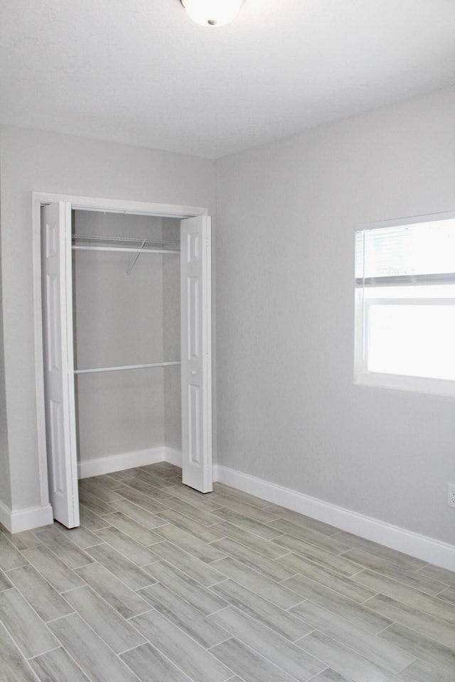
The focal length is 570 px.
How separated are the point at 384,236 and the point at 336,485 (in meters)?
1.59

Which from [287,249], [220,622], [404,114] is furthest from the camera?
[287,249]

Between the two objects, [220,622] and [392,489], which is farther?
[392,489]

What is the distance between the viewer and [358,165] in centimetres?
342

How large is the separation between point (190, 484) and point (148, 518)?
2.23 ft

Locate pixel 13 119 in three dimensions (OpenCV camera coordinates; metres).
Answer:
(-1.29, -1.34, 3.44)

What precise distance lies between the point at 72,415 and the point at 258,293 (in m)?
1.58

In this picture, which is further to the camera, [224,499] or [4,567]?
[224,499]

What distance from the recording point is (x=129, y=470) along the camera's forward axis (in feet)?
16.1

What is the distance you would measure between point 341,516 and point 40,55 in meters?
3.05

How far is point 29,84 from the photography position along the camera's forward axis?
2885 mm

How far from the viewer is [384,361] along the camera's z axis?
11.2 feet

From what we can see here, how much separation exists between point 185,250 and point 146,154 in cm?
75

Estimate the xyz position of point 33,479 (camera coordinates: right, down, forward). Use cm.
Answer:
(-127, 91, 373)

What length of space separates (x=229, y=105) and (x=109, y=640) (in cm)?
278

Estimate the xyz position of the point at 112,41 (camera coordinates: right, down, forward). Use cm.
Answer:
(-48, -127, 241)

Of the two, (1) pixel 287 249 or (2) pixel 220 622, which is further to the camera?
(1) pixel 287 249

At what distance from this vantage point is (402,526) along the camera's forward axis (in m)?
3.29

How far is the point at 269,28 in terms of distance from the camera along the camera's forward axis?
2291mm

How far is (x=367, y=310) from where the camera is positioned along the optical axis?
137 inches

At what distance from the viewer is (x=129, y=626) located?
257 cm

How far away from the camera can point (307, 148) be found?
3742mm

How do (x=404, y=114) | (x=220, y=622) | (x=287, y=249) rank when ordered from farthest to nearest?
(x=287, y=249) → (x=404, y=114) → (x=220, y=622)
